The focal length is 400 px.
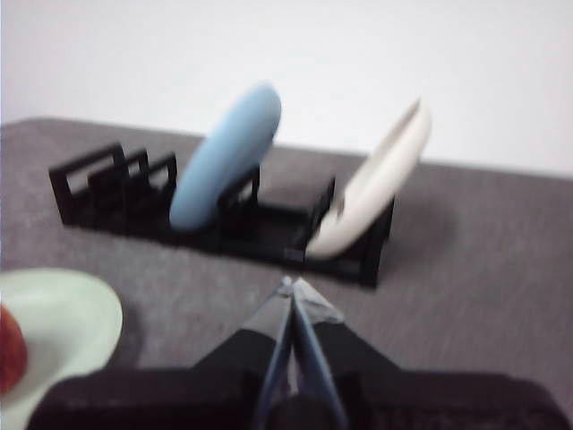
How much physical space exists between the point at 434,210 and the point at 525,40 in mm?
319

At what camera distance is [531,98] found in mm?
665

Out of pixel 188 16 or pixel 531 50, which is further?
pixel 188 16

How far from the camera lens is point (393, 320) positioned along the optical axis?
37.2 cm

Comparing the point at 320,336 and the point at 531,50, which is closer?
the point at 320,336

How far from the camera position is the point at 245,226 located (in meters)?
0.51

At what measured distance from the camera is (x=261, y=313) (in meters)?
0.10

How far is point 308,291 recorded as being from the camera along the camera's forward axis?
0.12 m

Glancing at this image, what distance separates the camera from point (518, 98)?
66.9 centimetres

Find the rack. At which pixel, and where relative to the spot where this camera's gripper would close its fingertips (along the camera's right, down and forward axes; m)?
(117, 198), offset (-0.226, -0.046, 0.387)

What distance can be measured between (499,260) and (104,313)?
414mm

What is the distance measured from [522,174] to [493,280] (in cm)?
35.1

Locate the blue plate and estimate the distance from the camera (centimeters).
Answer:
(228, 157), 36.9 centimeters

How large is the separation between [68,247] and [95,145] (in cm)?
38.2

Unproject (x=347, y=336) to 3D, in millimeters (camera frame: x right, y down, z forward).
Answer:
(13, 29, 94)

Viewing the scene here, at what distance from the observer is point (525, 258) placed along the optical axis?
1.525ft

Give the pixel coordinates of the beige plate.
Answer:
[376,184]

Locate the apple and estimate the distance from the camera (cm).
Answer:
(10, 350), 28.2 cm

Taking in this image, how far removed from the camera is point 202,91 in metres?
0.82

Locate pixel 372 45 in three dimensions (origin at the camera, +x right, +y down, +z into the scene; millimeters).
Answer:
(134, -289, 695)

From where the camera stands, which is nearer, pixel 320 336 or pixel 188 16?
pixel 320 336
